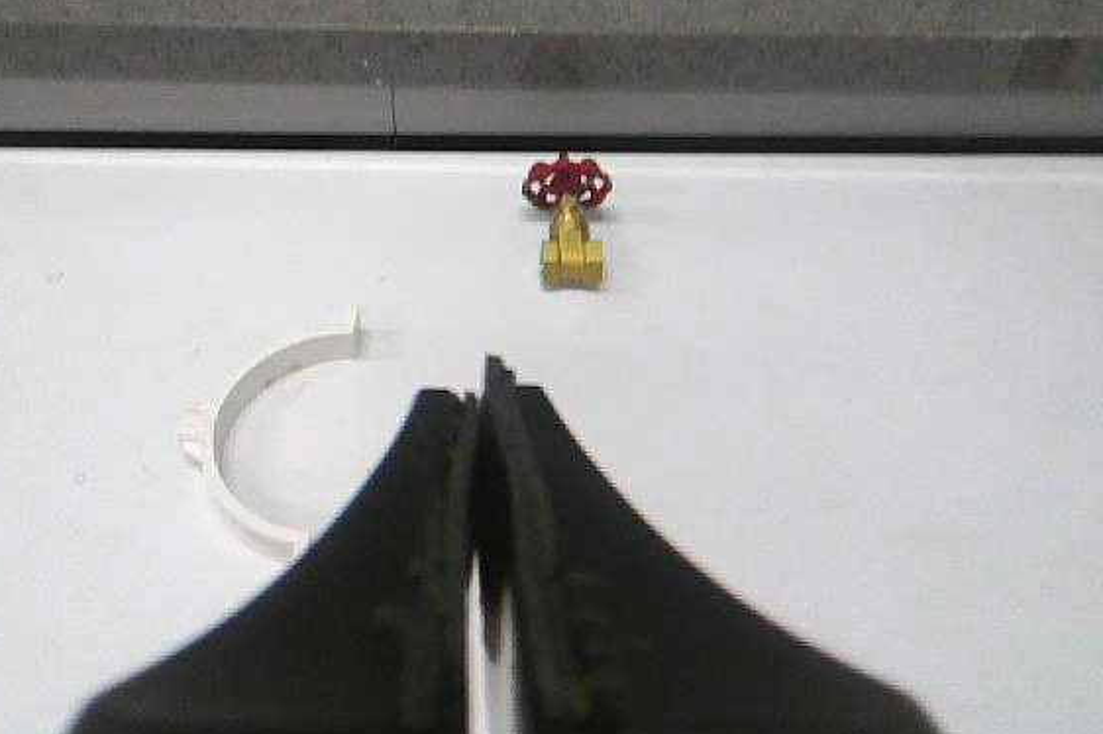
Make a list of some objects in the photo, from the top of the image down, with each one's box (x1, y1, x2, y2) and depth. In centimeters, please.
brass valve with red handle: [522, 153, 612, 287], 55.8 cm
white plastic curved ring: [179, 312, 361, 559], 44.5 cm

